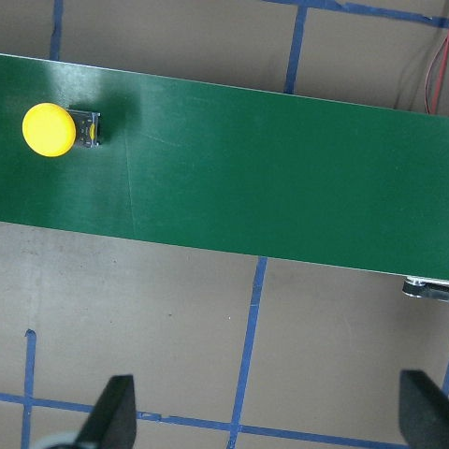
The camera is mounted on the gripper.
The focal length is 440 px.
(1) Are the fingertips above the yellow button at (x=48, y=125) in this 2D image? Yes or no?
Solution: no
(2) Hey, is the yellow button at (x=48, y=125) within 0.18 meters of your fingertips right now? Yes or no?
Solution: no
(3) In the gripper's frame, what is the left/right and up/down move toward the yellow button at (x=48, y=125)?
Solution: 0.158 meters left and 0.115 meters up
